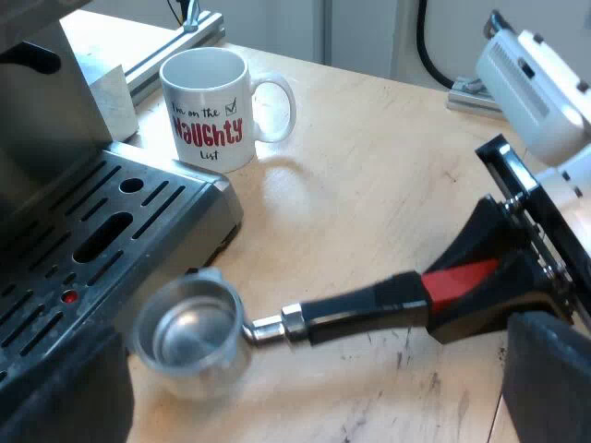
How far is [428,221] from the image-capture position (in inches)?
19.90

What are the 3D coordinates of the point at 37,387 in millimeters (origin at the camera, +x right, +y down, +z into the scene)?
(-42, 24, 89)

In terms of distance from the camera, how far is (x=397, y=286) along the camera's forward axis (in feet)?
1.039

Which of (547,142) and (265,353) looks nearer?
(547,142)

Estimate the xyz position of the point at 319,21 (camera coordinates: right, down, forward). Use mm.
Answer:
(41, -546, 1435)

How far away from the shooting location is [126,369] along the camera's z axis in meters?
0.120

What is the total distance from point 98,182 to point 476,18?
114.5 centimetres

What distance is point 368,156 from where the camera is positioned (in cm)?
57.6

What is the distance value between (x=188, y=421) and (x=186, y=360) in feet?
0.274

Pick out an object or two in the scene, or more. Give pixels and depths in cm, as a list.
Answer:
- metal holder (355, 312): 30.9 cm
- espresso machine (111, 212): 43.4 cm

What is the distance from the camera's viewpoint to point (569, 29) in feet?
4.108

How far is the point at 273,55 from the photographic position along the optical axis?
2.406 feet

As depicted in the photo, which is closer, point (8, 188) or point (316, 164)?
point (8, 188)

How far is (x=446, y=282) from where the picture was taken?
31.4 centimetres

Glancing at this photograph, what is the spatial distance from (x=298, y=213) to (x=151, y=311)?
0.721ft

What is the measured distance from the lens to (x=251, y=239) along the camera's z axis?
1.614ft

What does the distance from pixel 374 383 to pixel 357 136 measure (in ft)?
0.980

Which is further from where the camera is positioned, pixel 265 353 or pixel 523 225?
pixel 265 353
